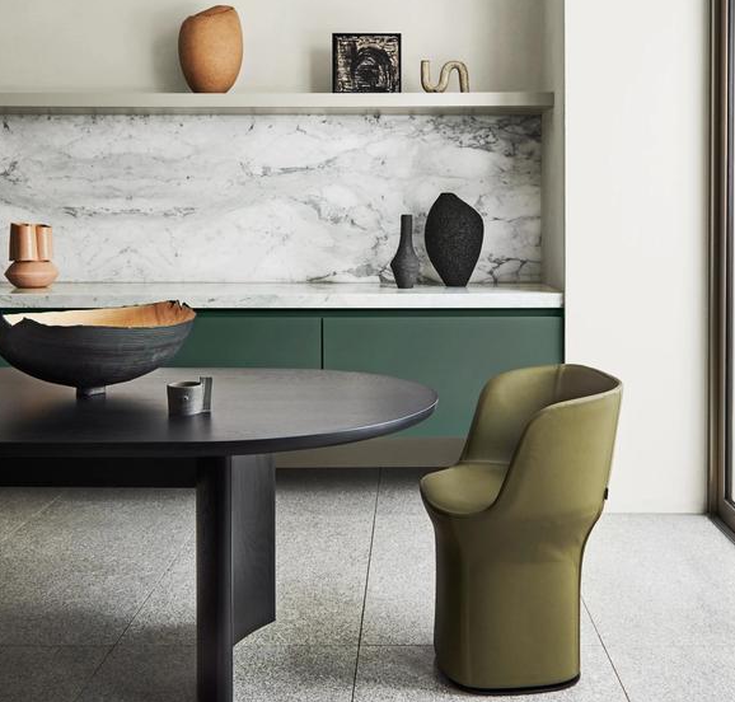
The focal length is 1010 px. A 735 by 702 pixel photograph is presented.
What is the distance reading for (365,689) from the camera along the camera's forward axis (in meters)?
2.28

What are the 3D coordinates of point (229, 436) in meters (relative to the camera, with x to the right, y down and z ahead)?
(-0.25, 0.16, 1.86)

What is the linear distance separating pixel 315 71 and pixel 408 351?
4.63ft

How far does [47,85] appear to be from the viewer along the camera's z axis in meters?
4.49

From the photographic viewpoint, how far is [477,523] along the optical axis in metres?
2.16

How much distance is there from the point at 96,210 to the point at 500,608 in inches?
119

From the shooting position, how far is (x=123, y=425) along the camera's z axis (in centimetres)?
196

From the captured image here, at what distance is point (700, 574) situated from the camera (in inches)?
122

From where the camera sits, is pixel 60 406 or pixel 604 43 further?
pixel 604 43

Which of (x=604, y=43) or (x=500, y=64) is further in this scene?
(x=500, y=64)

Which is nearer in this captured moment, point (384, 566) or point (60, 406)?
point (60, 406)

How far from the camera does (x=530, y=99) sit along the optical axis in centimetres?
409

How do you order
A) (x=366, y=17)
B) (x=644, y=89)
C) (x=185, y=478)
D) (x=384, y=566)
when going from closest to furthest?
1. (x=185, y=478)
2. (x=384, y=566)
3. (x=644, y=89)
4. (x=366, y=17)

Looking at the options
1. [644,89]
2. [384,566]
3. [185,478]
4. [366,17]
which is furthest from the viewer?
[366,17]

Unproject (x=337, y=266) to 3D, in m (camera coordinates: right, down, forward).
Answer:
(-0.14, -0.38, 4.55)

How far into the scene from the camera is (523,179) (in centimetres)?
449

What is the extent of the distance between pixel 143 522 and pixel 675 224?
7.37 feet

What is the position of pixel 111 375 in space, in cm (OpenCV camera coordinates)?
(-55, 5, 216)

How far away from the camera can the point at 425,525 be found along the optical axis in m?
3.62

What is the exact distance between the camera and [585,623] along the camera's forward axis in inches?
106

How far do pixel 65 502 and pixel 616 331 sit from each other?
7.31 feet

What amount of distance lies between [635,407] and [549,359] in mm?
367

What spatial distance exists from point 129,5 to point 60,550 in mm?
2460
